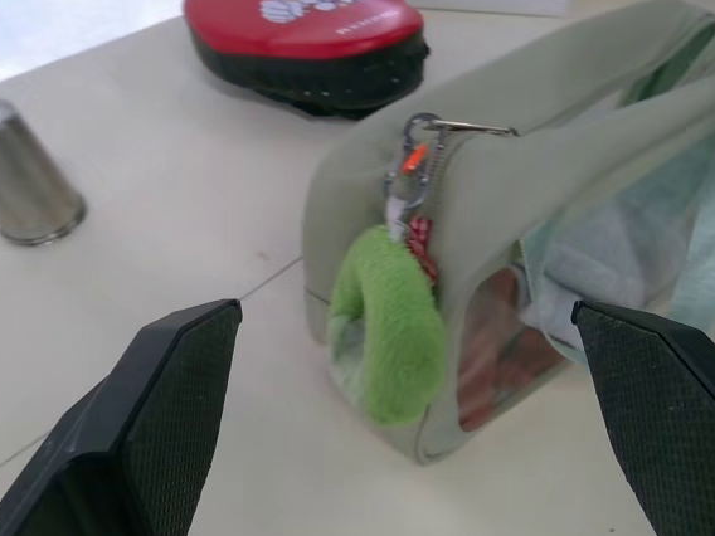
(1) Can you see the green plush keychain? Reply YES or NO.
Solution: YES
